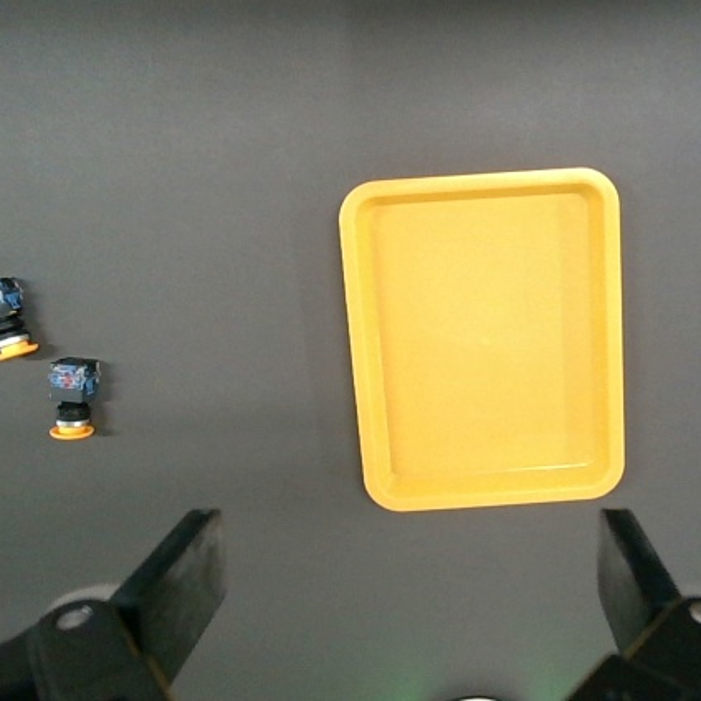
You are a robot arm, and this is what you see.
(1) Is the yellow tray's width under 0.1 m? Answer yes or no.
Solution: No
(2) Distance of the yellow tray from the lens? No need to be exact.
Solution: Approximately 0.65 m
